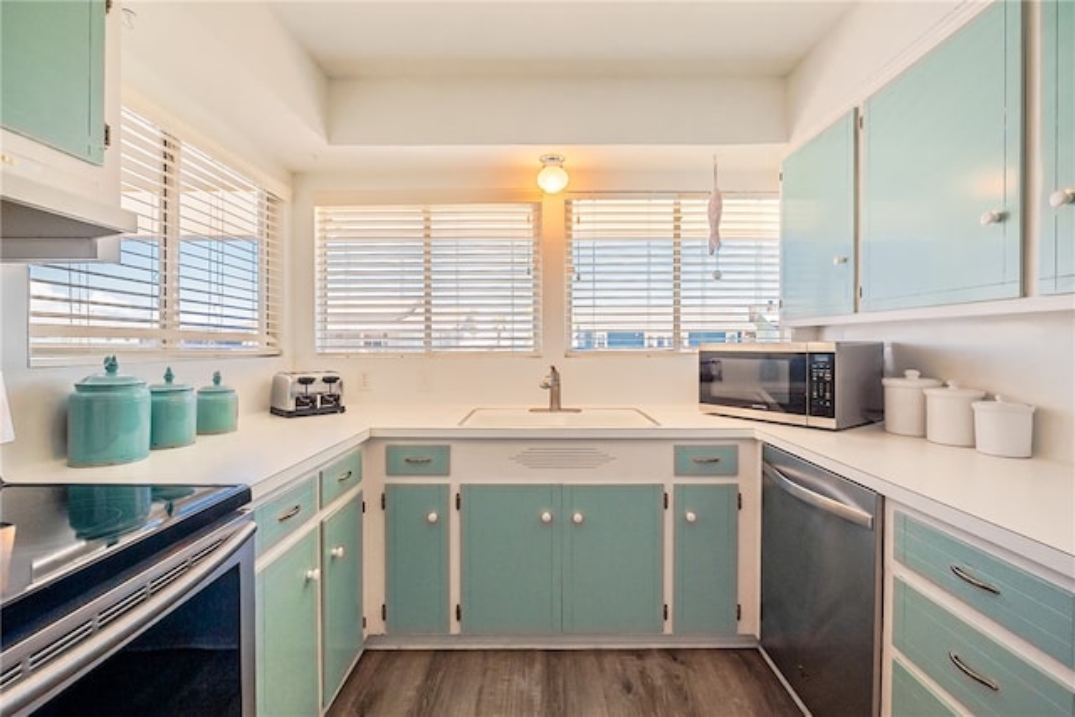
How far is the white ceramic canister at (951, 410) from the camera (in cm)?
156.7
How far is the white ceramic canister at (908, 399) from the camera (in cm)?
172.9
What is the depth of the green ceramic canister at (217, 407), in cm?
177.0
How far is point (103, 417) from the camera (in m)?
1.28
